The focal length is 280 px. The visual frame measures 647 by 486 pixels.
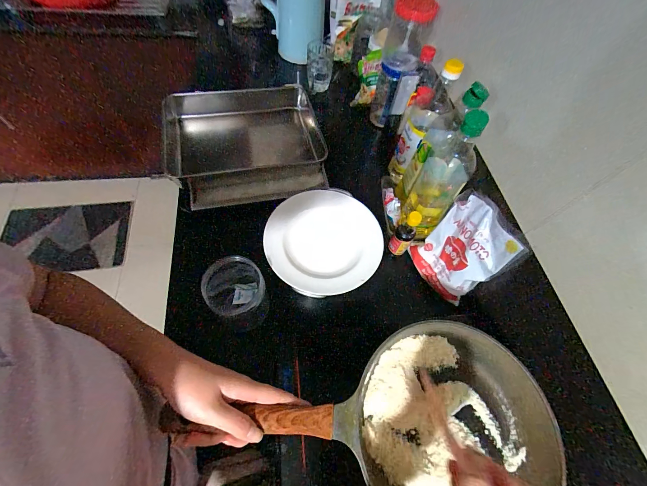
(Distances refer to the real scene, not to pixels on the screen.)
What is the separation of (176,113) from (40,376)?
0.75 m

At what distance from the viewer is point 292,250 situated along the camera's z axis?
520 mm

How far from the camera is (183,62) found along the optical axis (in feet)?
4.33

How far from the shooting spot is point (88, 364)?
230 millimetres

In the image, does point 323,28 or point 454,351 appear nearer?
point 454,351

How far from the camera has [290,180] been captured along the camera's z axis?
0.70 meters

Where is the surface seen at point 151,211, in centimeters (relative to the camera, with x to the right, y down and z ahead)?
(-105.0, -19.1, 172.8)

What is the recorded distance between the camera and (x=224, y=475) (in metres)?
0.43

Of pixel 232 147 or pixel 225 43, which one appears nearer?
pixel 232 147

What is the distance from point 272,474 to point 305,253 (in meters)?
0.35

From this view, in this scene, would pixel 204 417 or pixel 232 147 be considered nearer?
pixel 204 417

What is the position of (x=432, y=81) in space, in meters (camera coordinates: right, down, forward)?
(0.231, -0.343, 0.605)

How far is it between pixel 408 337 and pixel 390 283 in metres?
0.26

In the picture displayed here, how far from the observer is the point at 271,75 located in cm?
127.3

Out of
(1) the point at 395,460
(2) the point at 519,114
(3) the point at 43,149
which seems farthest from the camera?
(3) the point at 43,149

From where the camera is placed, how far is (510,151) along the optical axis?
1.612 ft

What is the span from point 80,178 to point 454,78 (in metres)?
2.03

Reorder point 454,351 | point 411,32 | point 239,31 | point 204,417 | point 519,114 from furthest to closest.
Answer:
point 239,31 → point 411,32 → point 519,114 → point 454,351 → point 204,417

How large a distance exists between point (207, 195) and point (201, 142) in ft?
0.94

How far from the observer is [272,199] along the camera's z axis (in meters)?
0.67

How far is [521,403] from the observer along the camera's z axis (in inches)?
15.01

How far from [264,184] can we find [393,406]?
0.53m

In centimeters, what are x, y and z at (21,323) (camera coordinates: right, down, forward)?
(-21.5, 5.7, 20.2)
